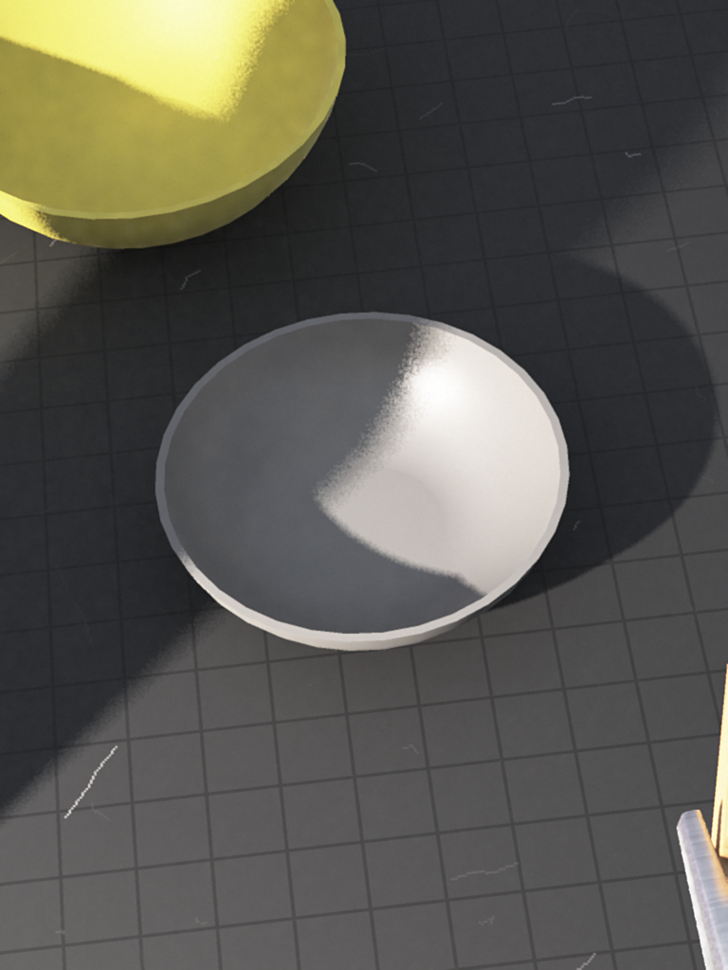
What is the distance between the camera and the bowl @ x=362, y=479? 0.910 meters.
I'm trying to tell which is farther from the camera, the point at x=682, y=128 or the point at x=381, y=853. The point at x=682, y=128.
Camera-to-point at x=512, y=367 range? 0.893 meters.
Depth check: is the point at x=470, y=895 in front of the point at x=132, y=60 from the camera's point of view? Yes.
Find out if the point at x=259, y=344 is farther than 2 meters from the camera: No.
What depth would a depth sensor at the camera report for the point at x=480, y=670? 0.864 meters.
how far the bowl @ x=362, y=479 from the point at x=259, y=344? 0.060 meters.
